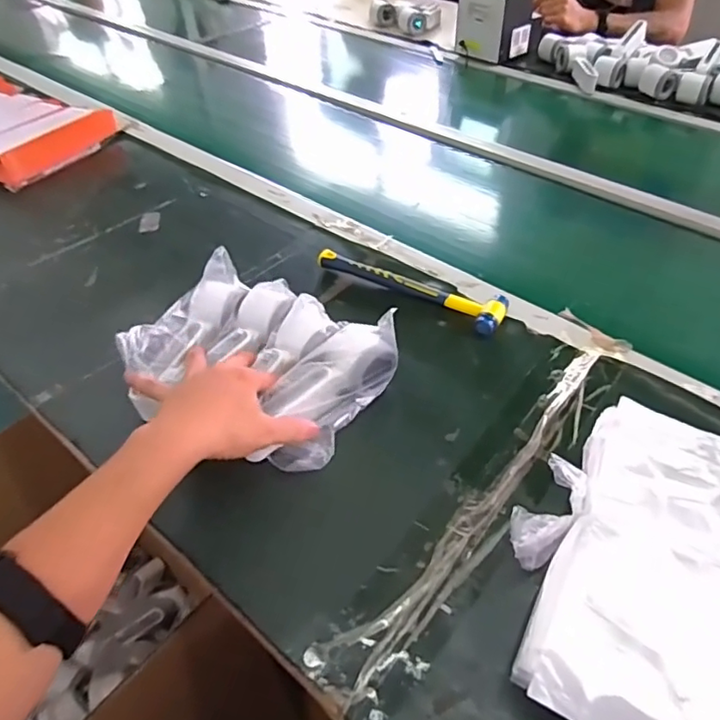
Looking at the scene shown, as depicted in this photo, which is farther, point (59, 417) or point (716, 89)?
point (716, 89)

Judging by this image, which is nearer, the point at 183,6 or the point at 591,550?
the point at 591,550

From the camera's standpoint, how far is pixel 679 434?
446 mm

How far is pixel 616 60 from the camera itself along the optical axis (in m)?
1.058

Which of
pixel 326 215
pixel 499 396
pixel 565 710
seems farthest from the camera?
pixel 326 215

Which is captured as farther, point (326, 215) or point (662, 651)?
point (326, 215)

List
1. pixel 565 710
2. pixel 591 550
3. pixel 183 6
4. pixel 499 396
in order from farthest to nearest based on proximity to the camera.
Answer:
pixel 183 6 → pixel 499 396 → pixel 591 550 → pixel 565 710

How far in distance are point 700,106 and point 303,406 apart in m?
1.023

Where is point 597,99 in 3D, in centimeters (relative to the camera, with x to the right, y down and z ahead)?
(49.4, -54.2, 108.0)

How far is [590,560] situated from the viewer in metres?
0.391

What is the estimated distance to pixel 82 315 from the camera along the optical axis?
0.698m

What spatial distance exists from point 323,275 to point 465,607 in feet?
1.432

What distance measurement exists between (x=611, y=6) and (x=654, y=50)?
1.234ft

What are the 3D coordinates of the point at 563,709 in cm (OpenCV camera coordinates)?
(12.8, 21.3, 35.6)

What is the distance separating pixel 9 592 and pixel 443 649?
0.280 metres

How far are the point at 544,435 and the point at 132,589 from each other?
0.743m

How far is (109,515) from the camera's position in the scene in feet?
1.348

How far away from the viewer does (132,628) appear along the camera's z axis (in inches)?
37.50

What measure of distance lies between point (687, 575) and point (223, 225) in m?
0.688

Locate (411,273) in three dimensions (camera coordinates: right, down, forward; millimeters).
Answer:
(68, -110, 702)

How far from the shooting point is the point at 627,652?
1.183 ft

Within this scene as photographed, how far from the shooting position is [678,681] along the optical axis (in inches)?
13.66

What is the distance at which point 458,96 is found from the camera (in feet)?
4.315
